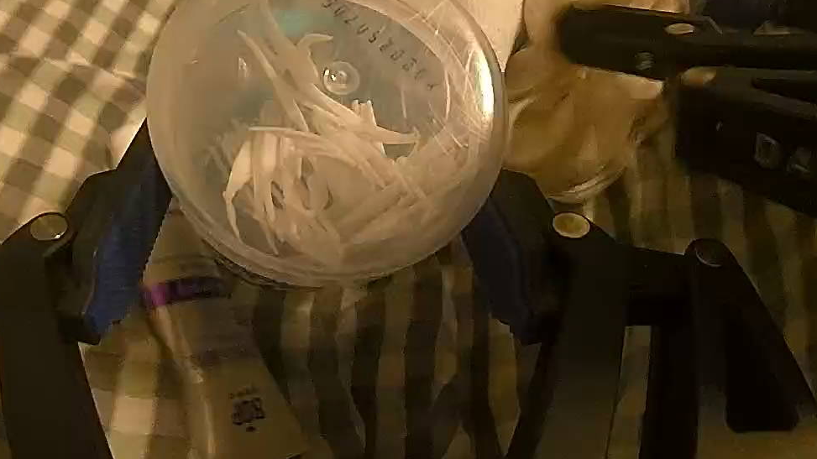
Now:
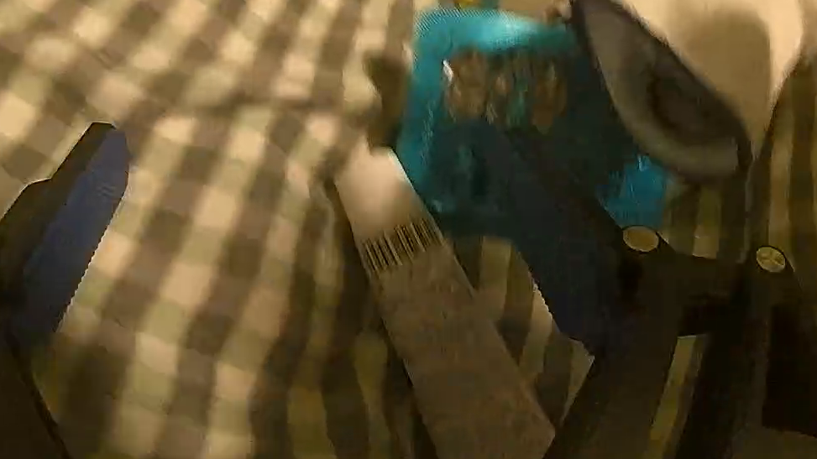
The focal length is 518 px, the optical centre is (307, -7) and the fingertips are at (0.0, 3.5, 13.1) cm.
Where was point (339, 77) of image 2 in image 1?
[146, 76]
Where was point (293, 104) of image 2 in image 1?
[117, 98]
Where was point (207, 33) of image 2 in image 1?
[51, 54]
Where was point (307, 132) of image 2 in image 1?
[128, 118]
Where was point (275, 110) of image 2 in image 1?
[103, 104]
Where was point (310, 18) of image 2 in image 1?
[132, 40]
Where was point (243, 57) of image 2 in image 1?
[79, 70]
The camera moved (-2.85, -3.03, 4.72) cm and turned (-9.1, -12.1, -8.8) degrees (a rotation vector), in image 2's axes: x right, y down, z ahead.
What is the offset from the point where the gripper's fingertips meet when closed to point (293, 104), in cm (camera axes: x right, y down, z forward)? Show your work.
In image 1: (117, 98)
Lens distortion: small
Corrected for the turn = (117, 98) rotated by (9.1, 12.1, 8.8) degrees = (229, -9)
Shift in y = -9 − 104 = -113 px
Pixels from centre = -9 − (-7) = -2 px
Depth = (focal length × move down − pixels from centre × move ahead) ÷ shift = (518 × (-3.03) − (-2) × 4.72) ÷ (-113) = (-1569.54 − (-9.44)) ÷ (-113) = -1560.1 ÷ (-113) = 13.8 cm
Right of the camera = (x − centre x) × depth ÷ focal length = (293 − 307) × 13.8 ÷ 518 = -0.4 cm
Down from the camera = (y − centre y) × depth ÷ focal length = (104 − (-7)) × 13.8 ÷ 518 = 3.0 cm
Offset = (right, down, depth) − fingertips = (-0.4, 3.0, 13.8) − (0.0, 3.5, 13.1) = (-0.4, -0.5, 0.7) cm
Between the fingers? maybe
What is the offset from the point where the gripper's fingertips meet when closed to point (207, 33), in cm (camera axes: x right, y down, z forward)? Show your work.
In image 1: (51, 54)
Lens distortion: noticeable, but triangulation still works here
Corrected for the turn = (51, 54) rotated by (9.1, 12.1, 8.8) degrees = (176, -59)
Shift in y = -59 − 33 = -92 px
Pixels from centre = -59 − (-7) = -52 px
Depth = (focal length × move down − pixels from centre × move ahead) ÷ shift = (518 × (-3.03) − (-52) × 4.72) ÷ (-92) = (-1569.54 − (-245.44)) ÷ (-92) = -1324.1 ÷ (-92) = 14.4 cm
Right of the camera = (x − centre x) × depth ÷ focal length = (207 − 307) × 14.4 ÷ 518 = -2.8 cm
Down from the camera = (y − centre y) × depth ÷ focal length = (33 − (-7)) × 14.4 ÷ 518 = 1.1 cm
Offset = (right, down, depth) − fingertips = (-2.8, 1.1, 14.4) − (0.0, 3.5, 13.1) = (-2.8, -2.4, 1.3) cm
Between the fingers? no
